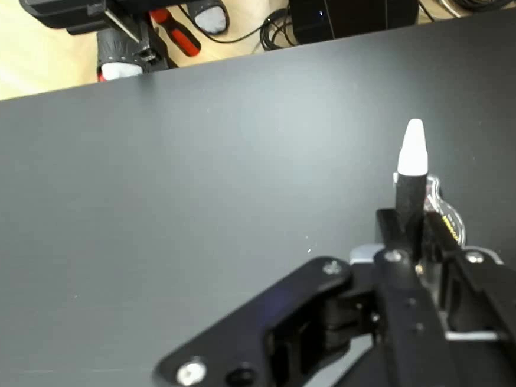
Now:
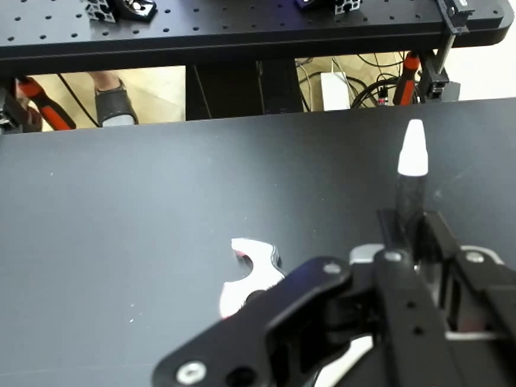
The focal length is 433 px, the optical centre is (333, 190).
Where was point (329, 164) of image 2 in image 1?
[482, 80]
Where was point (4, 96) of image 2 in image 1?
[146, 30]
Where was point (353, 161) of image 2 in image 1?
[510, 73]
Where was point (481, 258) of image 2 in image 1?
on the gripper
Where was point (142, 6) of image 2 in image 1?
out of view
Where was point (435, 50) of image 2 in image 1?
out of view
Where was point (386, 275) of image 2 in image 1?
on the gripper
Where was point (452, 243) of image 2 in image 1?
on the gripper
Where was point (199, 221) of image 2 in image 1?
[353, 151]
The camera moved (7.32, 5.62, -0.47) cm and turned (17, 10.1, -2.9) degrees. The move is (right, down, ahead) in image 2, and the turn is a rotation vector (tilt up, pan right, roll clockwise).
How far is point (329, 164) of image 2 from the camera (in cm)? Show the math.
In image 1: (482, 80)
Lens distortion: small
Without the rotation = (482, 80) rotated by (-17, -10.1, 2.9) degrees = (399, 218)
Disparity in x = 399 - 329 = 70 px
Pixels from centre = 399 - 333 = 66 px
Depth = (focal length * move right - pixels from centre * move ahead) / disparity = (433 * 7.32 - 66 * (-0.47)) / 70 = (3169.56 - (-31.02)) / 70 = 3200.58 / 70 = 45.7 cm
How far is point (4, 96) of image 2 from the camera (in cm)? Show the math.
In image 1: (146, 30)
Lens distortion: small
Without the rotation = (146, 30) rotated by (-17, -10.1, 2.9) degrees = (69, 146)
Disparity in x = 69 - 4 = 65 px
Pixels from centre = 69 - 333 = -264 px
Depth = (focal length * move right - pixels from centre * move ahead) / disparity = (433 * 7.32 - (-264) * (-0.47)) / 65 = (3169.56 - 124.08) / 65 = 3045.48 / 65 = 46.9 cm
